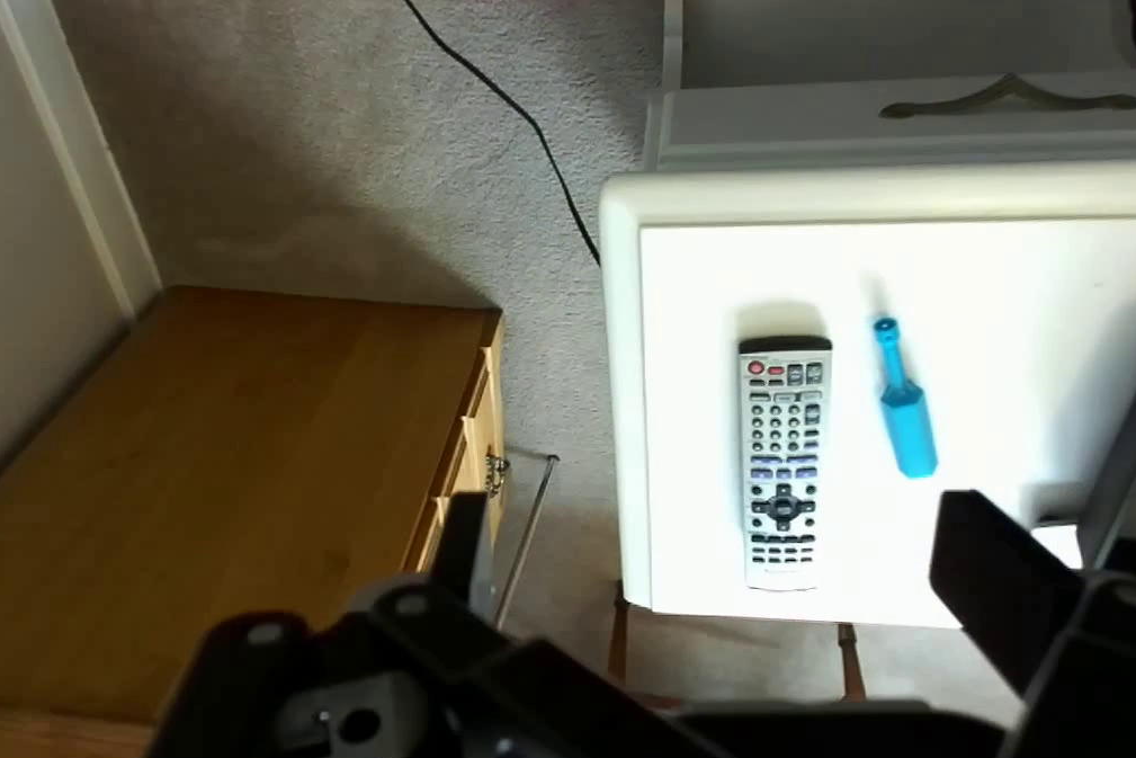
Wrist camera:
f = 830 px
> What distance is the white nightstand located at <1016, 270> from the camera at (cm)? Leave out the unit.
41.5
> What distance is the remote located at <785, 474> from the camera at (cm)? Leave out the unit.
49.6
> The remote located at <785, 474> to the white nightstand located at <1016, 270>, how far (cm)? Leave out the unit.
16.5
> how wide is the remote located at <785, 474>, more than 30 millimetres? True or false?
True.
